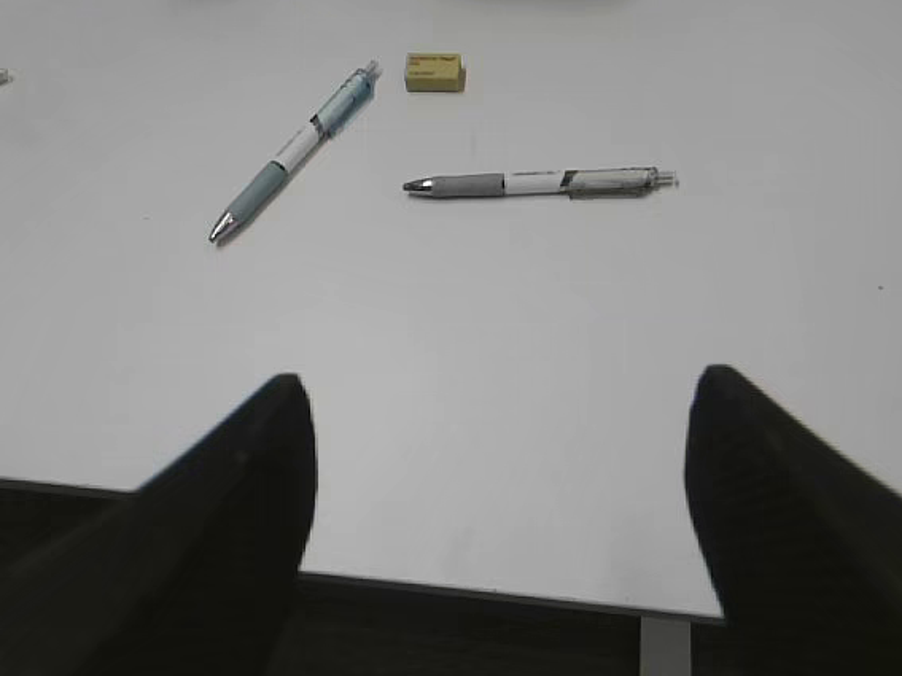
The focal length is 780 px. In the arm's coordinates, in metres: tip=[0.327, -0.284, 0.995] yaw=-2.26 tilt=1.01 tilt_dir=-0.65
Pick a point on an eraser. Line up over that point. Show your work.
Eraser: at (433, 73)
Going straight down, the gripper lands at: (527, 644)
Error right in the picture ≈ -0.046 m
Error up in the picture ≈ 0.301 m
Picture right, in the arm's axes = (cos(yaw), sin(yaw)) = (cos(-2.26), sin(-2.26)) = (-0.636, -0.772)
Picture up, in the arm's axes = (-sin(yaw), cos(yaw)) = (0.772, -0.636)
Move = error right * picture right + error up * picture up = -0.046 * (-0.636, -0.772) + 0.301 * (0.772, -0.636) = (0.262, -0.156) m
New position = tip + move = (0.327, -0.284) + (0.262, -0.156) = (0.589, -0.440) m
Length of the move = sqrt(0.262^2 + (-0.156)^2) = 0.305 m
Already lined up (within 0.02 m)? 0.305 >= 0.02, so no
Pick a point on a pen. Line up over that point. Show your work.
Pen: at (355, 91)
Going straight down, the gripper lands at: (527, 644)
Error right in the picture ≈ -0.091 m
Error up in the picture ≈ 0.289 m
Picture right, in the arm's axes = (cos(yaw), sin(yaw)) = (cos(-2.26), sin(-2.26)) = (-0.636, -0.772)
Picture up, in the arm's axes = (-sin(yaw), cos(yaw)) = (0.772, -0.636)
Move = error right * picture right + error up * picture up = -0.091 * (-0.636, -0.772) + 0.289 * (0.772, -0.636) = (0.281, -0.114) m
New position = tip + move = (0.327, -0.284) + (0.281, -0.114) = (0.608, -0.398) m
Length of the move = sqrt(0.281^2 + (-0.114)^2) = 0.303 m
Already lined up (within 0.02 m)? 0.303 >= 0.02, so no
